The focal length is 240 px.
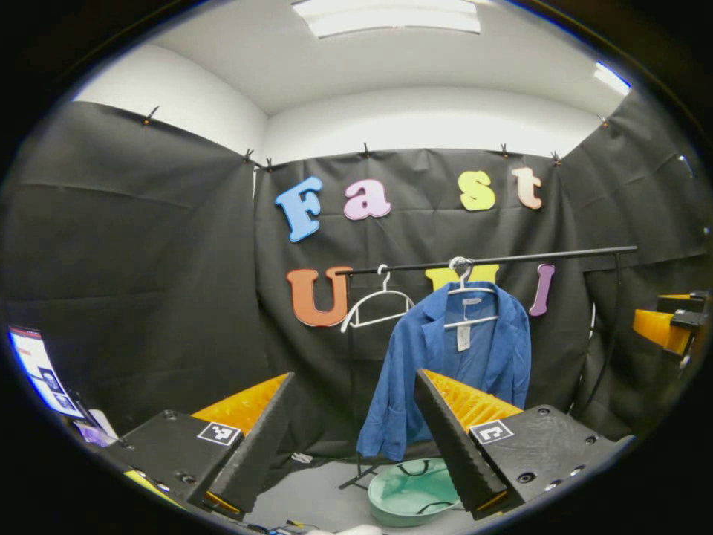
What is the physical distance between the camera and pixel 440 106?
140.0cm

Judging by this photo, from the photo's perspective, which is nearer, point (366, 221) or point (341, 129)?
point (366, 221)

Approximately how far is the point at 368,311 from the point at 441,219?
57.0 cm

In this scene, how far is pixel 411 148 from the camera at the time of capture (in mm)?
1060

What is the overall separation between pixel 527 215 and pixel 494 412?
1147 millimetres

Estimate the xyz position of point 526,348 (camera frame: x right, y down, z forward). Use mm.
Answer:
(426, 229, 451)

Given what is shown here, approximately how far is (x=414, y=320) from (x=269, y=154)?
72.44 inches

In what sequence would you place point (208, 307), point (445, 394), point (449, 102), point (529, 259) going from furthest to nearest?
point (449, 102), point (208, 307), point (529, 259), point (445, 394)

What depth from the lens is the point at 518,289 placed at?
850 mm

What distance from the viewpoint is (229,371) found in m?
0.80

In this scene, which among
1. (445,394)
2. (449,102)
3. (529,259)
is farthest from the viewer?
(449,102)

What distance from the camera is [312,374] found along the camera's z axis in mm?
1041

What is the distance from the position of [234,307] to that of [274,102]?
204.2cm

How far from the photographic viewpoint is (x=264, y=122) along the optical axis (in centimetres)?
166.1

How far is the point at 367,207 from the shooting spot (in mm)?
1053

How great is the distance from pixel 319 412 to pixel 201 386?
66.0 centimetres

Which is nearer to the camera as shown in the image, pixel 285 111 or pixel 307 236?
pixel 307 236

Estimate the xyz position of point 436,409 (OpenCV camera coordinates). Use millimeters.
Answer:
(42, 84, 99)

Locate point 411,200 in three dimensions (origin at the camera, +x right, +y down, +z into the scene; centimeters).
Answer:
(24.9, -34.6, 102.8)

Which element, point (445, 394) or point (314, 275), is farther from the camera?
point (314, 275)

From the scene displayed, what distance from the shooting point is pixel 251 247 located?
40.51 inches

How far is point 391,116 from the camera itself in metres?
1.48

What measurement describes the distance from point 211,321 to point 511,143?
185.9 cm
